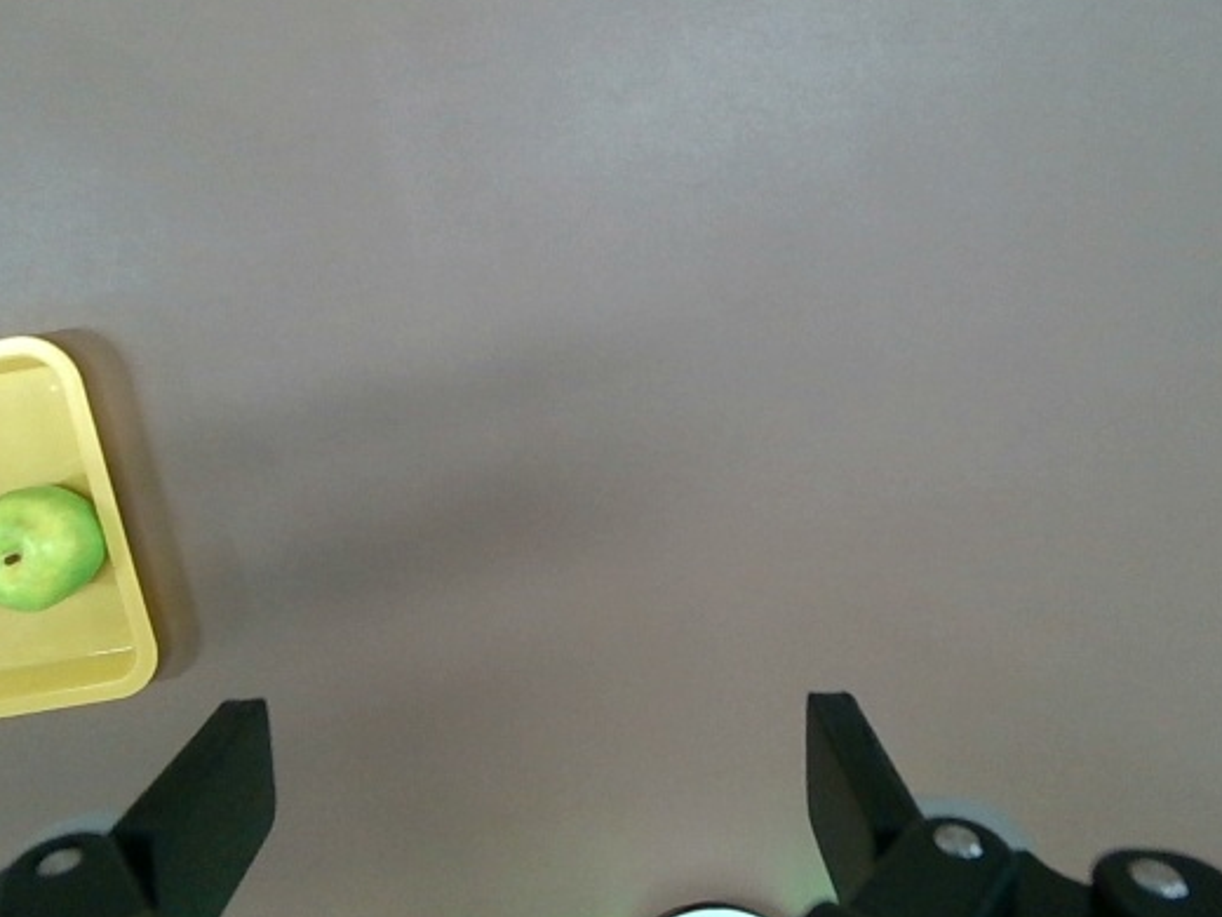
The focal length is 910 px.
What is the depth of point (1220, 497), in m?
0.636
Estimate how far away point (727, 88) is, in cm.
58.7
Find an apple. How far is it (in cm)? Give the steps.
Position in the image: (34, 549)
Endpoints: (4, 494), (58, 601)
Size in the image = sqrt((58 - 4)**2 + (601 - 494)**2) = 120 px
True size ~ 7.8 cm
Distance = focal length * true size / size in the image = 910 * 7.8 / 120 = 59.1 cm
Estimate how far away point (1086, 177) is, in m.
0.596
